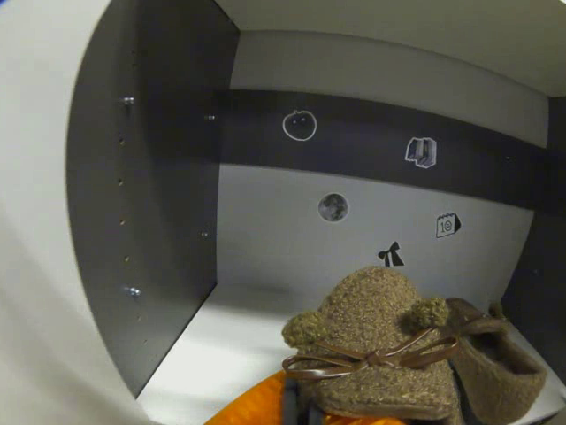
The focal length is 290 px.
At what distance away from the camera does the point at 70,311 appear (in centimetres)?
10.7

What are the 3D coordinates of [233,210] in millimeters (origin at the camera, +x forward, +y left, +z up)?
(383, 69, 4)

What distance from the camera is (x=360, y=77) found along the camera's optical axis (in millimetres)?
314

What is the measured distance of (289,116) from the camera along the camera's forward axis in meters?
0.338

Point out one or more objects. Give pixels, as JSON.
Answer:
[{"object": "ribbon bow", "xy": [374, 358]}]

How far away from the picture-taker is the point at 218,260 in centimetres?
41.2

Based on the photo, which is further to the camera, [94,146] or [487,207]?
[487,207]

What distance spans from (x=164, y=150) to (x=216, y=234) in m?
0.195

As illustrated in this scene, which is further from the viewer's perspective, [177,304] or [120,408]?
[177,304]

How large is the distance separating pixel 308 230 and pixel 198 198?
0.152 m

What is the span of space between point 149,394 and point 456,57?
581mm

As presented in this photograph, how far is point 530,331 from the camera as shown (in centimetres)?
25.9

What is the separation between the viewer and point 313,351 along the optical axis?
0.389 ft

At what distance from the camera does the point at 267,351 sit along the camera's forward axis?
0.284 metres

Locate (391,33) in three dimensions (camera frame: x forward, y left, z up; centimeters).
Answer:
(27.4, -13.0, 26.6)

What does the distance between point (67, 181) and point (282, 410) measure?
16.2 cm

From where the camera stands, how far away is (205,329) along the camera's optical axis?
31.2cm

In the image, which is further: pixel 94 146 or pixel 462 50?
pixel 462 50
